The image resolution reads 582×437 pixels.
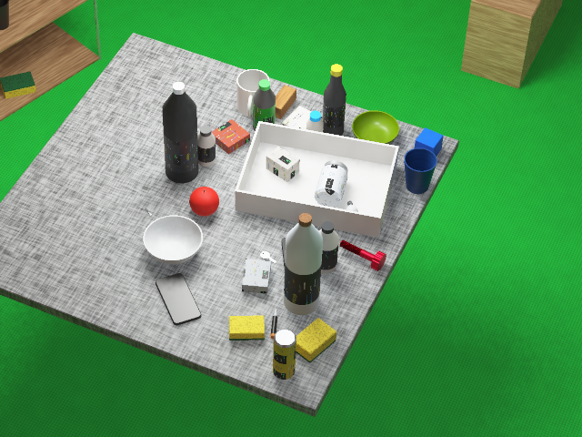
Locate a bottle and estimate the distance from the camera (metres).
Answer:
[264,104], 4.137 metres

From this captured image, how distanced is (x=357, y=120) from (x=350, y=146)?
12.4 cm

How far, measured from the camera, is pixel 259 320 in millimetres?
3768

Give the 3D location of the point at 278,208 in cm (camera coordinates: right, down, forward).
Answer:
(-3.1, -2.7, 399.3)

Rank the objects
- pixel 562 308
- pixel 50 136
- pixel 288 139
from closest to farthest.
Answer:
1. pixel 288 139
2. pixel 562 308
3. pixel 50 136

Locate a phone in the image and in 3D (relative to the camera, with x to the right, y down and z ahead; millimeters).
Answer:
[178,299], at (-276, 198, 3831)

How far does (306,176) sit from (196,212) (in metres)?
0.325

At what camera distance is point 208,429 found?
4378 millimetres

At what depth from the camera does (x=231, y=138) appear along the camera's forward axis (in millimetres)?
4171

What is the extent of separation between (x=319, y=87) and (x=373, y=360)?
3.780 feet

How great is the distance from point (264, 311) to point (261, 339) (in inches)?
3.45

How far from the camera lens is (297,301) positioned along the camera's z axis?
378.0cm

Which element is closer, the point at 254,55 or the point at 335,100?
the point at 335,100

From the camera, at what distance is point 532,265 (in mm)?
4804

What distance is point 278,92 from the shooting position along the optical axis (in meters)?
4.276

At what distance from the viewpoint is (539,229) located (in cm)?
490.1

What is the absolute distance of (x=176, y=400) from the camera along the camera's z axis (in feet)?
14.567

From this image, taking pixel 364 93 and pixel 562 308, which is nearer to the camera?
pixel 562 308

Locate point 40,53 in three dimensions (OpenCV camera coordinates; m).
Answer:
(-0.864, -0.569, 5.371)
